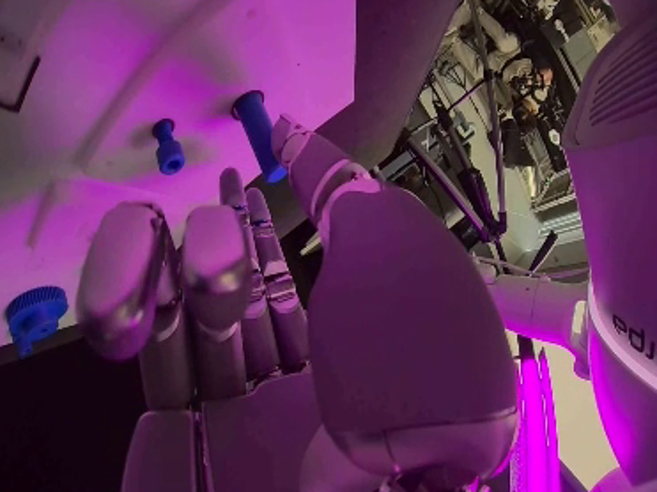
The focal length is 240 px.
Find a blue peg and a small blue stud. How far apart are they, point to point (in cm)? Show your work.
Blue peg: pixel (257, 130), depth: about 12.1 cm
Small blue stud: pixel (169, 146), depth: about 9.7 cm
Gap in the image plane: about 3.9 cm
Depth gap = 12.1 - 9.7 = 2.4 cm
Distance = sqrt(gap in the image plane^2 + depth gap^2) = sqrt(3.9^2 + 2.4^2) = 4.6 cm
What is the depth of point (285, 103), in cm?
16.2
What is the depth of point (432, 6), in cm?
16.1
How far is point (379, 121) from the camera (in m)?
0.35
